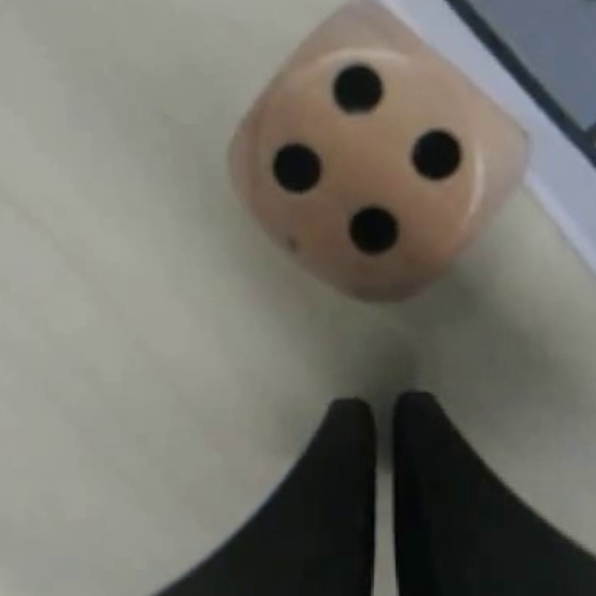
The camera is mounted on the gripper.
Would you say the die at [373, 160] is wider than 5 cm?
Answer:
no
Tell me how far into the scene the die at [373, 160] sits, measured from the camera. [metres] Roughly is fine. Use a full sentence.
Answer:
The die at [373, 160] is at a depth of 0.09 m.
